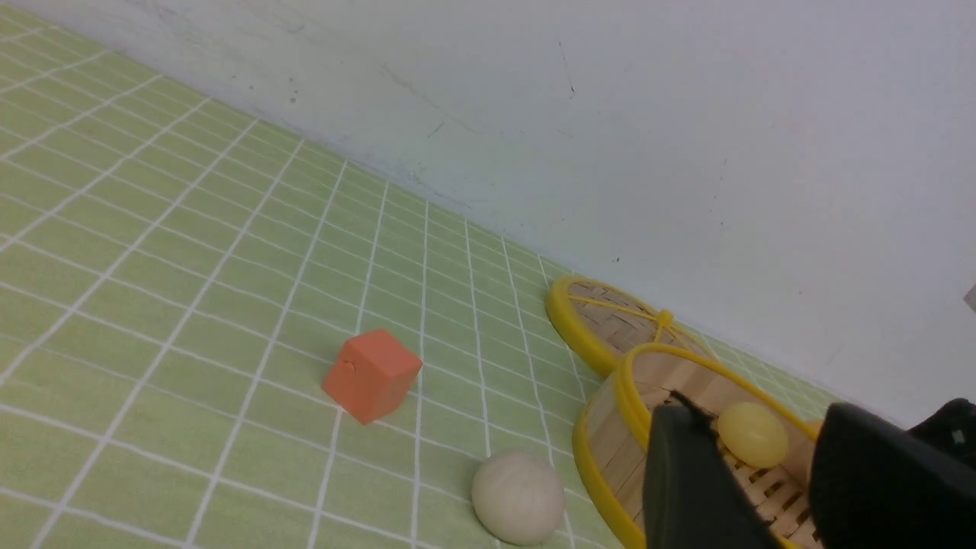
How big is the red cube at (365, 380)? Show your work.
Physical span ≈ 4.8 cm
Edge pixels: (343, 407), (399, 342)
Apparent span = √((399 − 343)² + (407 − 342)²) = 86 px
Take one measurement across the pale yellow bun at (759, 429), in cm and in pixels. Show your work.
Physical span ≈ 4.3 cm
Edge pixels: (733, 456), (774, 415)
Apparent span = √((774 − 733)² + (456 − 415)²) = 58 px
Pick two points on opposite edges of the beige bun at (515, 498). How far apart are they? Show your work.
Physical span ≈ 5.1 cm
Edge pixels: (471, 498), (565, 498)
Apparent span = 565 − 471 = 94 px
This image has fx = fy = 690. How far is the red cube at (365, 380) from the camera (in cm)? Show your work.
Depth = focal length × physical span / apparent span = 690 × 4.8 / 86 = 38.5 cm
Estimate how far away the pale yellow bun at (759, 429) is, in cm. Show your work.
Depth = focal length × physical span / apparent span = 690 × 4.3 / 58 = 51.2 cm
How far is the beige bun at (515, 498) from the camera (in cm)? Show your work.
Depth = focal length × physical span / apparent span = 690 × 5.1 / 94 = 37.4 cm
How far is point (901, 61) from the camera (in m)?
0.765
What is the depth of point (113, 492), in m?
0.272
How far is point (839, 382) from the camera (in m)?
0.991
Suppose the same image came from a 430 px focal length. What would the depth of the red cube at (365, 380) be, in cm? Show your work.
Depth = focal length × physical span / apparent span = 430 × 4.8 / 86 = 24.0 cm
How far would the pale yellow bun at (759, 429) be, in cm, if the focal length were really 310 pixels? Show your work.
Depth = focal length × physical span / apparent span = 310 × 4.3 / 58 = 23.0 cm
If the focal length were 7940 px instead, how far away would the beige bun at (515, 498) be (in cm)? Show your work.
Depth = focal length × physical span / apparent span = 7940 × 5.1 / 94 = 430.8 cm
